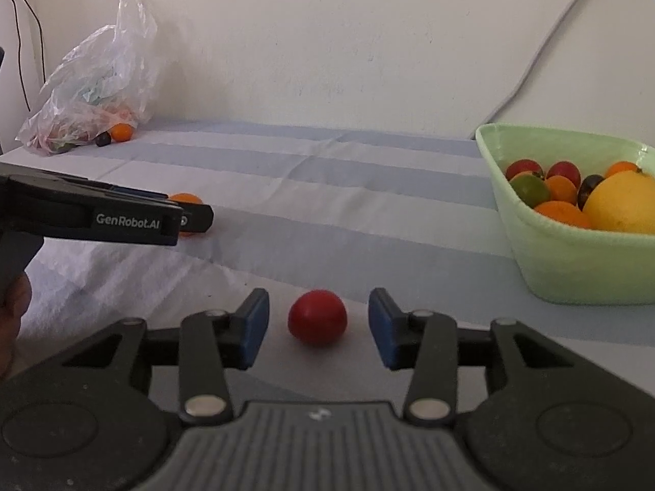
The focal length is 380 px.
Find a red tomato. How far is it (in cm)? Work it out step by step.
Position in the image: (317, 317)
Edge pixels: (287, 318), (347, 318)
Apparent size = 347 - 287 = 60 px
True size: about 2.6 cm
Distance = focal length * true size / apparent size = 380 * 2.6 / 60 = 16.5 cm
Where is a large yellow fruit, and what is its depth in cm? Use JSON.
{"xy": [630, 204], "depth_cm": 14.7}
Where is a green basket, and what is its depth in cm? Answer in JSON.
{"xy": [597, 273], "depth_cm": 14.1}
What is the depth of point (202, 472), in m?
0.042
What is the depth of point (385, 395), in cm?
13.6
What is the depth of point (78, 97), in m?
0.456
